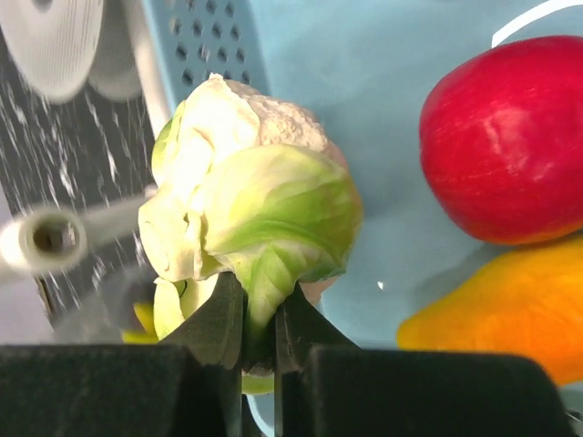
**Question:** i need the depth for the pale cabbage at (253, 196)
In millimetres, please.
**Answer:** roughly 118 millimetres

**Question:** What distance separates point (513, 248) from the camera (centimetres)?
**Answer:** roughly 20.6 centimetres

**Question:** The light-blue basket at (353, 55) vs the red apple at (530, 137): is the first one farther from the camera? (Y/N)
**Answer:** Y

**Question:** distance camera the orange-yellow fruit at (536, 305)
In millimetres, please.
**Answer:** roughly 170 millimetres

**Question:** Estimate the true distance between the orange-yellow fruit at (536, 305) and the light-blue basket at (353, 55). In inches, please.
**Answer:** roughly 6.4 inches

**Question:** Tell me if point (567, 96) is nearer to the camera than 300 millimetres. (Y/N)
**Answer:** Y

